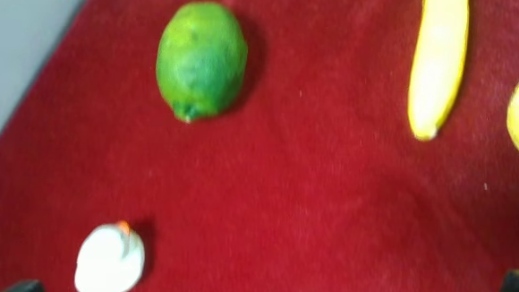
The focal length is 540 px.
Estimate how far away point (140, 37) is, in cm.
43.4
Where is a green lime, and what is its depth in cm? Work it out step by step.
Position in the image: (201, 55)
Edge pixels: (192, 120), (210, 2)
Size in pixels = √((210 - 192)² + (120 - 2)²) = 119 px
True size ≈ 8.3 cm
Depth = focal length × true size / size in pixels = 540 × 8.3 / 119 = 37.7 cm
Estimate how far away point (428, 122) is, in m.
0.365
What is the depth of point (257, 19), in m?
0.423
